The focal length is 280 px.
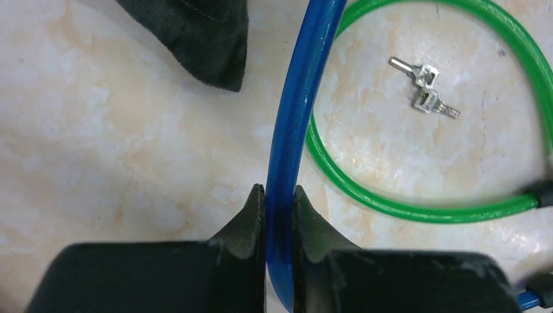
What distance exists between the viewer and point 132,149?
0.238m

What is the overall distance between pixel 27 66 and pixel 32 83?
0.045 ft

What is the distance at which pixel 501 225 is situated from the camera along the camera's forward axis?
24.6cm

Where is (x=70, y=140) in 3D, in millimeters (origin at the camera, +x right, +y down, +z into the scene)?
(-179, -14, 237)

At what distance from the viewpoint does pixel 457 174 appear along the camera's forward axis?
0.787ft

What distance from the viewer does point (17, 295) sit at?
25.5 cm

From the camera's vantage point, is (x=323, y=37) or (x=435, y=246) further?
(x=435, y=246)

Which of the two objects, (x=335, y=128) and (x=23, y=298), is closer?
(x=335, y=128)

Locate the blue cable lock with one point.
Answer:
(300, 98)

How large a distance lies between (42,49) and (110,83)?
0.060 metres

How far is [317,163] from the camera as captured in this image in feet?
0.759

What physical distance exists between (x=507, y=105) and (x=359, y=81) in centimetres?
12.6

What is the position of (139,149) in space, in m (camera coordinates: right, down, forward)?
(-0.120, -0.006, 0.238)

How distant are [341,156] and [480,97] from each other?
0.125 metres

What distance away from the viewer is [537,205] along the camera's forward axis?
0.227 metres

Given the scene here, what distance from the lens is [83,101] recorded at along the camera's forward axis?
9.15 inches

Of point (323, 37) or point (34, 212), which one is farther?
point (34, 212)

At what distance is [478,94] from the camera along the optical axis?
231 mm
